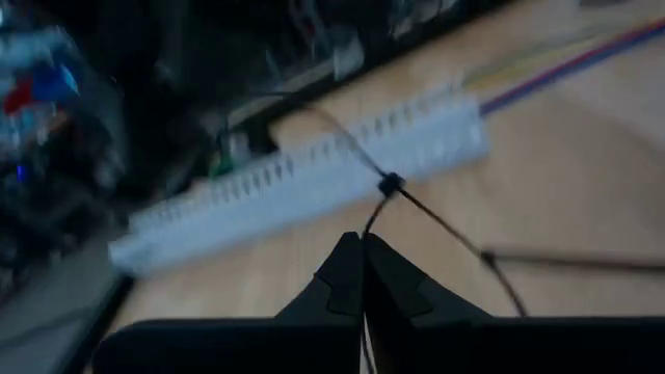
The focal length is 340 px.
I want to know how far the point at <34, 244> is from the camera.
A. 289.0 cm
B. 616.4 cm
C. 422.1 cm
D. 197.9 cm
A. 289.0 cm
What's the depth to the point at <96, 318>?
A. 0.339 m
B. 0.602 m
A. 0.339 m
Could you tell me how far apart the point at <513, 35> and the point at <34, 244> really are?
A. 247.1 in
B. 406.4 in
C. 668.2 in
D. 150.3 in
D. 150.3 in
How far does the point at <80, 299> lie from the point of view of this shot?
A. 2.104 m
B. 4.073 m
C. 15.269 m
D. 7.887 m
A. 2.104 m
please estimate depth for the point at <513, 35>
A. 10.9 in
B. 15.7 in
B. 15.7 in
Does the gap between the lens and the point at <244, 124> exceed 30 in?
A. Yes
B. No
B. No
